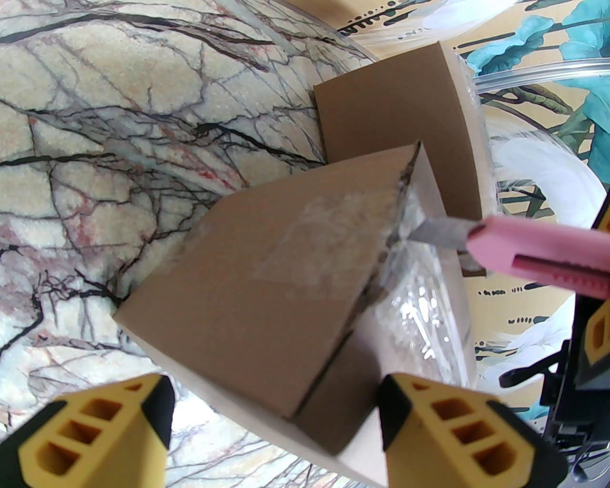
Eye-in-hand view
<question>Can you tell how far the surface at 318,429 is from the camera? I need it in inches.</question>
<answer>2.8 in or so.</answer>
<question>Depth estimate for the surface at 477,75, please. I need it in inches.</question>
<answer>23.6 in, roughly.</answer>
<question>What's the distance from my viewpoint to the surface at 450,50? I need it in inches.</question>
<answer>Around 9.5 in.</answer>
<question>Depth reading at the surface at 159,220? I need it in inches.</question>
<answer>Maybe 8.5 in.</answer>
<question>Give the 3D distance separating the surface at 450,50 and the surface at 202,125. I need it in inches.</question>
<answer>The distance is about 10.1 in.</answer>
